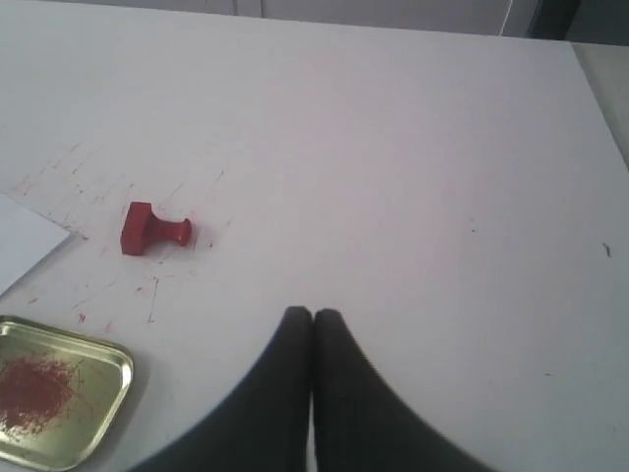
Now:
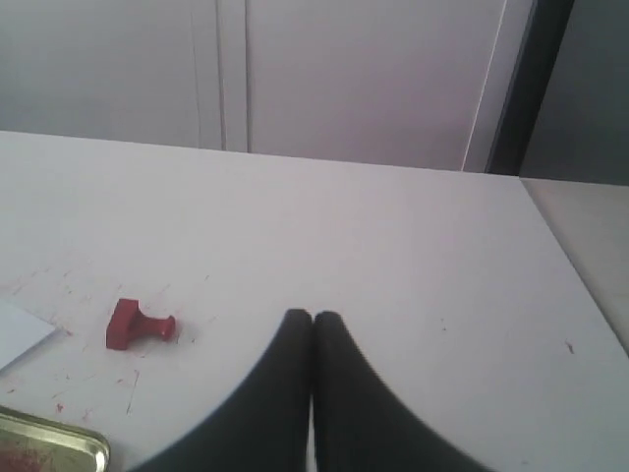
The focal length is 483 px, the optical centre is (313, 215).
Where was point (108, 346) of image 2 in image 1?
[124, 252]
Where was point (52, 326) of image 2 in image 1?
[66, 231]
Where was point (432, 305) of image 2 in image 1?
[465, 203]
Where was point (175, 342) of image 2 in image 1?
[193, 247]
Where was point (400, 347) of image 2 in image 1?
[428, 251]
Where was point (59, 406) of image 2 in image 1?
[81, 316]
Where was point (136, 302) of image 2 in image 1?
[148, 205]
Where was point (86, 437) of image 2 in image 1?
[111, 348]
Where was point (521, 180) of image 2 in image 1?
[571, 45]
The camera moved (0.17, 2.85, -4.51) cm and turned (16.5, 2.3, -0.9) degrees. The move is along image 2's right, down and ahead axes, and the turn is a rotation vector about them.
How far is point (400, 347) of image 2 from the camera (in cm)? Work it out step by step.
In image 1: (428, 251)
Lens distortion: small
With the camera's turn undone = (428, 251) rotated by (-16.5, -2.3, 0.9) degrees = (413, 399)
Shift in y = 399 - 347 = 52 px
Pixels from centre = 399 - 215 = 184 px
Depth = (focal length · move down - pixels from centre · move ahead) / shift = (483 · 2.85 - 184 · (-4.51)) / 52 = (1376.55 - (-829.84)) / 52 = 2206.39 / 52 = 42.4 cm
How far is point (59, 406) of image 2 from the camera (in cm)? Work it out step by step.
In image 1: (81, 316)
Lens distortion: small
With the camera's turn undone = (81, 316) rotated by (-16.5, -2.3, 0.9) degrees = (26, 475)
Shift in y = 475 - 406 = 69 px
Pixels from centre = 475 - 215 = 260 px
Depth = (focal length · move down - pixels from centre · move ahead) / shift = (483 · 2.85 - 260 · (-4.51)) / 69 = (1376.55 - (-1172.6)) / 69 = 2549.15 / 69 = 36.9 cm
